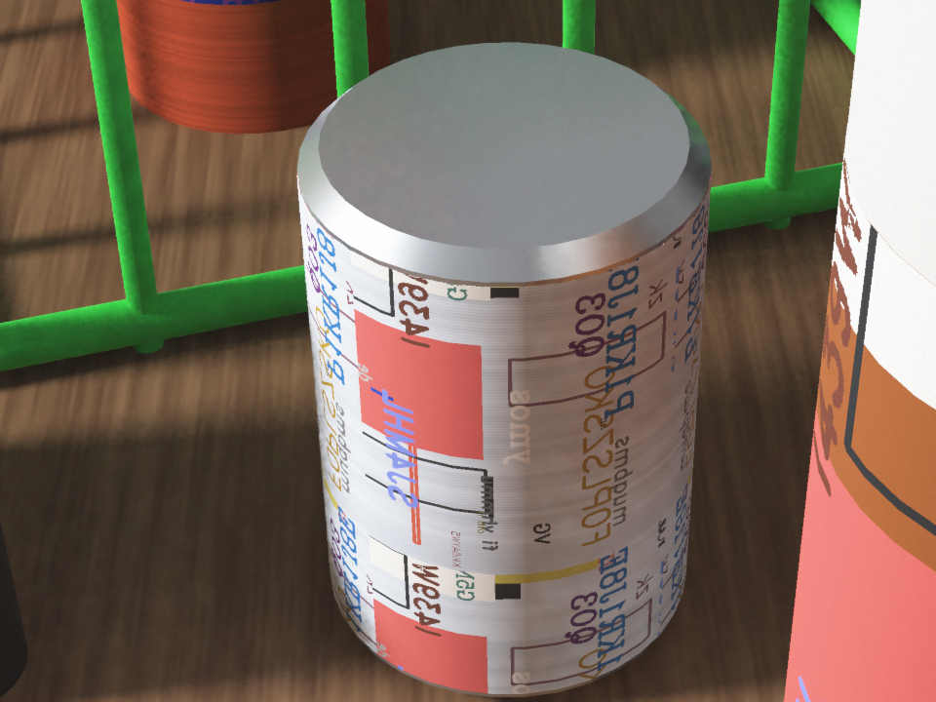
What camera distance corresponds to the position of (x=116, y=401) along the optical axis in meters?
0.499

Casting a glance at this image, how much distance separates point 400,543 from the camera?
0.403 m

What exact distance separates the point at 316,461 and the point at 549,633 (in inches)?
3.59

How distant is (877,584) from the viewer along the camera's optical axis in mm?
311

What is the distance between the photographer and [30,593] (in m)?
0.452

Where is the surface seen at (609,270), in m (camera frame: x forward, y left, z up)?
(0.361, -0.024, 0.013)

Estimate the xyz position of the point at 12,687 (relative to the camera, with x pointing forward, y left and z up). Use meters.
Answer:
(0.431, 0.091, -0.067)

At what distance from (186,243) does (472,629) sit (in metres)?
0.174

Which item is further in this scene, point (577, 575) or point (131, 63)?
point (131, 63)

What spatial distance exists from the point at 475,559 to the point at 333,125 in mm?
84

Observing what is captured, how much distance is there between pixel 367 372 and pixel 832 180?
7.88 inches

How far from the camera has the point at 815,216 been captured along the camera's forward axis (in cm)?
55.1

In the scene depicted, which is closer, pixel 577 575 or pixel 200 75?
pixel 577 575

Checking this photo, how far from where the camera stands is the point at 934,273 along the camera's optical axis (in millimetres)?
273

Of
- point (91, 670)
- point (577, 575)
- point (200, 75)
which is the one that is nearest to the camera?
point (577, 575)

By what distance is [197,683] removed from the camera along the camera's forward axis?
431mm

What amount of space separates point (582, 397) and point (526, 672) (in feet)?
0.224

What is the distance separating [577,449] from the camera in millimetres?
383

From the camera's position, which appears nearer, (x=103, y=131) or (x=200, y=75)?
(x=103, y=131)

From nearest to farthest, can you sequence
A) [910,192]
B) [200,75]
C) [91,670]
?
[910,192] < [91,670] < [200,75]

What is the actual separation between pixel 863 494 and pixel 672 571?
4.85 inches

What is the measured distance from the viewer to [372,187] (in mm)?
372

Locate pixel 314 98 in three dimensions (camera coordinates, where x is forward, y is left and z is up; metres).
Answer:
(0.584, 0.042, 0.068)
